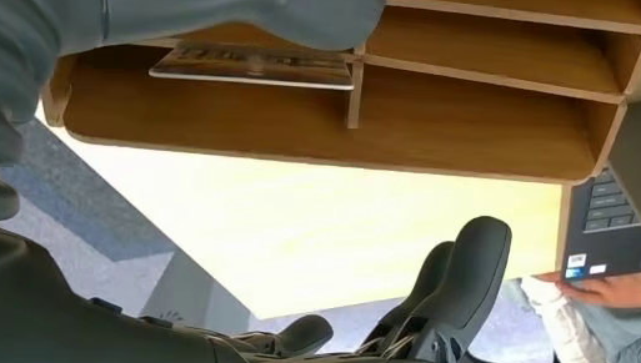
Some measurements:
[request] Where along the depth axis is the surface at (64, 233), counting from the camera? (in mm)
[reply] ~1956mm
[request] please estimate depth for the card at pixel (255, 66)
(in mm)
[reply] ~164mm
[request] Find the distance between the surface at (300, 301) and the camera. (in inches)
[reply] ~23in
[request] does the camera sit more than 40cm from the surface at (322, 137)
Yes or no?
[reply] No
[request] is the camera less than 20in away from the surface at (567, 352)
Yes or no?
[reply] No
